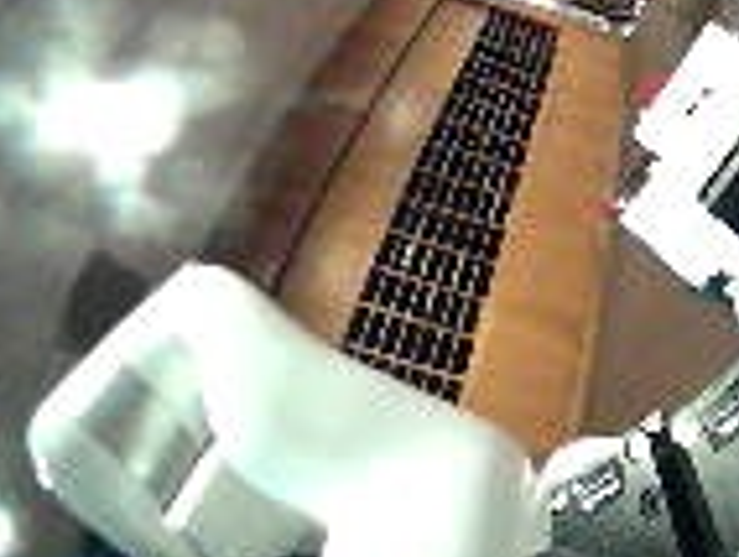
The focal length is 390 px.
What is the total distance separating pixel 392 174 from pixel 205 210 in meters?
1.522

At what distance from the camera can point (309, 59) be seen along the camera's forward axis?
11.026ft

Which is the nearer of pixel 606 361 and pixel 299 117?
pixel 606 361

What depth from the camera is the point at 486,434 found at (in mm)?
203

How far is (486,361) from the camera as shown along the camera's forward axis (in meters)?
2.735

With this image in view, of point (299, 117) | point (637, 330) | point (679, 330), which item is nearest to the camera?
point (679, 330)

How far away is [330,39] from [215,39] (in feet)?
4.483

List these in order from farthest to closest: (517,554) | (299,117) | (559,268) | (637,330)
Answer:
(299,117), (559,268), (637,330), (517,554)

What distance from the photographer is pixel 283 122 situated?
3434 mm

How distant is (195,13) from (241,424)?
2.795 meters

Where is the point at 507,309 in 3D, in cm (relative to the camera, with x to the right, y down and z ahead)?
(96.7, 24.7, 279.9)

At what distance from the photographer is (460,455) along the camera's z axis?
0.187 metres

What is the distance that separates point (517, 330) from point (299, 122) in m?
2.487

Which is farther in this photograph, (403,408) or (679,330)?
(679,330)

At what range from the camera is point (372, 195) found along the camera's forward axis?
3.179m

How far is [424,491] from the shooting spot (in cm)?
17.4

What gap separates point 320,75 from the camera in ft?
11.575

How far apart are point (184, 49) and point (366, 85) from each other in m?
1.672

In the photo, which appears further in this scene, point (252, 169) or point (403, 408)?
point (252, 169)

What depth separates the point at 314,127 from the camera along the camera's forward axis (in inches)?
133.07

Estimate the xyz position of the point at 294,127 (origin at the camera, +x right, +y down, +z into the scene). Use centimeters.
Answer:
(-70.3, -125.0, 341.0)

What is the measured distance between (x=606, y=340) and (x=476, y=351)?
911 millimetres

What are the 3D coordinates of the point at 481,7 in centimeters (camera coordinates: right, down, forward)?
(104.9, -299.8, 369.6)
